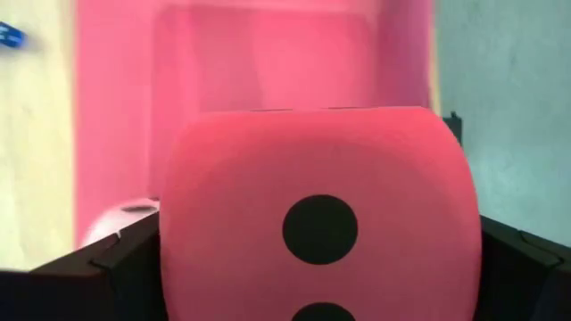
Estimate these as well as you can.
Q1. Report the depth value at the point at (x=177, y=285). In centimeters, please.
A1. Roughly 6.5 centimeters

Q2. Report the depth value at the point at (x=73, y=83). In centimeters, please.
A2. Roughly 21.2 centimeters

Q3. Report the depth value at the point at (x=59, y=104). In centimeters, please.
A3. Roughly 21.3 centimeters

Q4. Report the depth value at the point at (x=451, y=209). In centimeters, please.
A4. Roughly 6.5 centimeters

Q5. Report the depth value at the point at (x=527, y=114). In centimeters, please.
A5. Roughly 61.8 centimeters

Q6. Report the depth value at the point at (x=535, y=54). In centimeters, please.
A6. Roughly 61.3 centimeters

